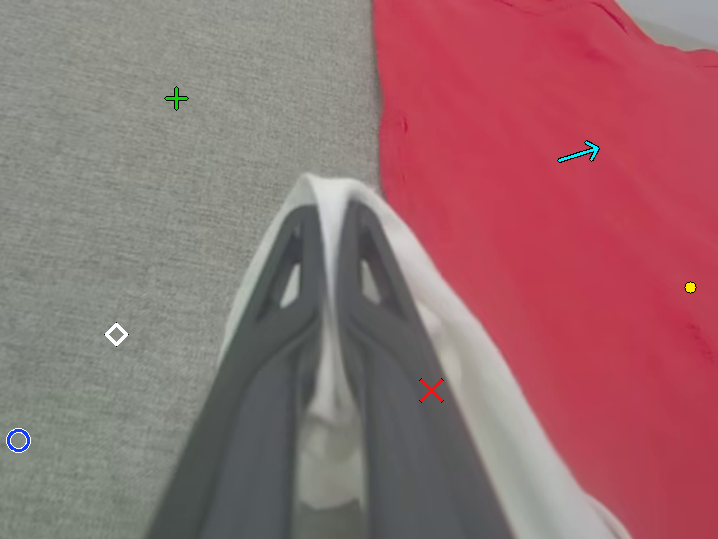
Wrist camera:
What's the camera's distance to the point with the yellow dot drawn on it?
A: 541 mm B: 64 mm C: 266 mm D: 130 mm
C
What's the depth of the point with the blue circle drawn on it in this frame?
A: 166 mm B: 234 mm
A
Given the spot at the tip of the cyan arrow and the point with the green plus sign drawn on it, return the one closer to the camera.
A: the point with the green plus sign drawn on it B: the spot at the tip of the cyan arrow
A
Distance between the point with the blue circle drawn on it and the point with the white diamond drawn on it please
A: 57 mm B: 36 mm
B
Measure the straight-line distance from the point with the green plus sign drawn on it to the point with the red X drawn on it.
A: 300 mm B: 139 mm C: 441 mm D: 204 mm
D
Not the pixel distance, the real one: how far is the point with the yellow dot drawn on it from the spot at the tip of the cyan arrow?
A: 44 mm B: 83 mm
B
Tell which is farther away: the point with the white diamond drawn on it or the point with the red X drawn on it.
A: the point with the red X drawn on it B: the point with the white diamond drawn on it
B
